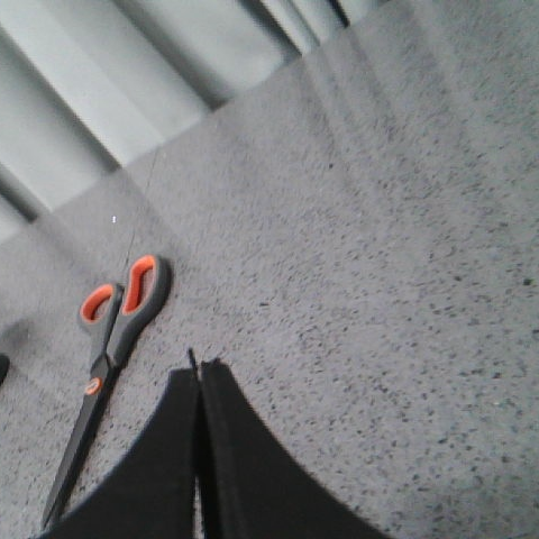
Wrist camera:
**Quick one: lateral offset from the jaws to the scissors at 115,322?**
Approximately 56 mm to the left.

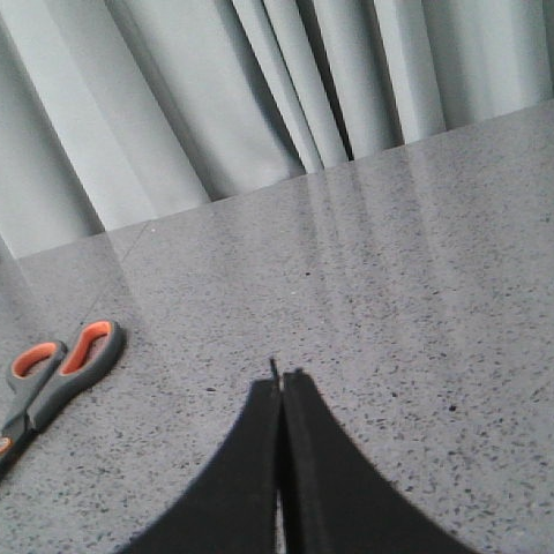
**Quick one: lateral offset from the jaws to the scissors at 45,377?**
Approximately 145 mm to the left.

